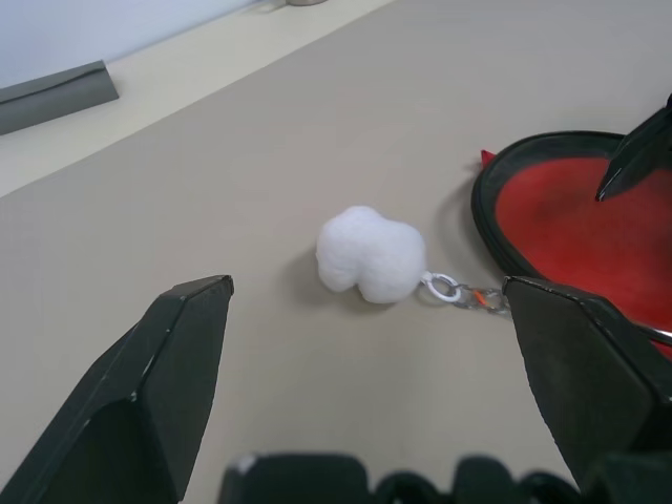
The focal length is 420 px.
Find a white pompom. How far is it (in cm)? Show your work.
Pixel: (368, 251)
Edge pixels: (319, 239), (424, 270)
Size in the image = √((424 − 319)² + (270 − 239)²) = 109 px
Actual size ≈ 6.3 cm
Depth = focal length × actual size ÷ size in the image = 420 × 6.3 ÷ 109 = 24.3 cm
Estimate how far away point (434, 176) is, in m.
0.318
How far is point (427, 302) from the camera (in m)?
0.239
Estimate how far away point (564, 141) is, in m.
0.310
